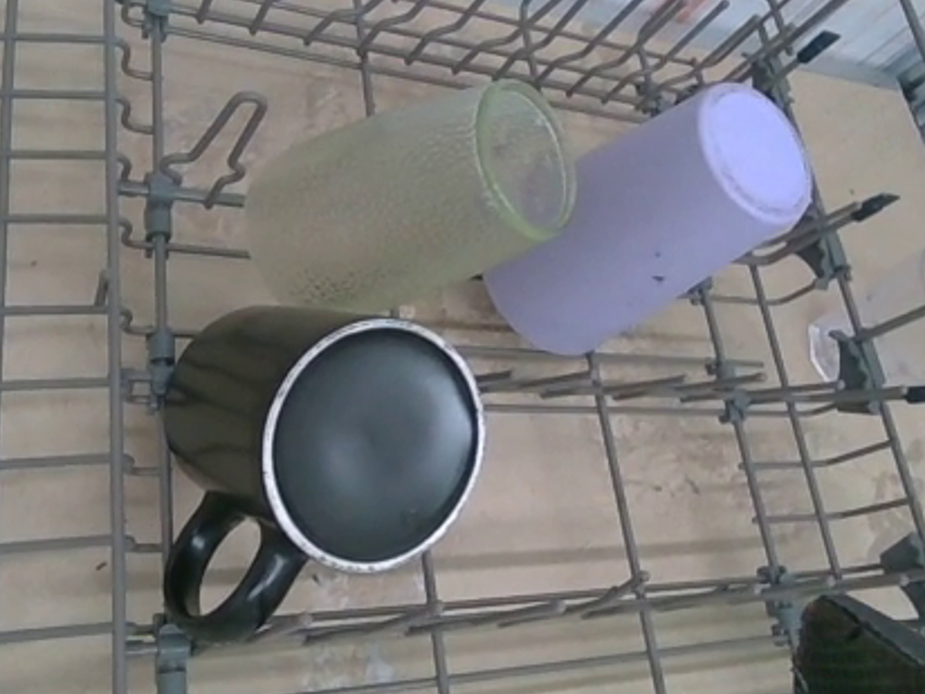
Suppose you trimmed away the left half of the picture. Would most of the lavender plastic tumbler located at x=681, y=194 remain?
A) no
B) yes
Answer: B
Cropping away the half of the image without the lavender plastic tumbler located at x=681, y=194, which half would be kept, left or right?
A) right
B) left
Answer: A
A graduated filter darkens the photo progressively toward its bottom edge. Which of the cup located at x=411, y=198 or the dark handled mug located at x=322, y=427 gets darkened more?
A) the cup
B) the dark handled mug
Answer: B
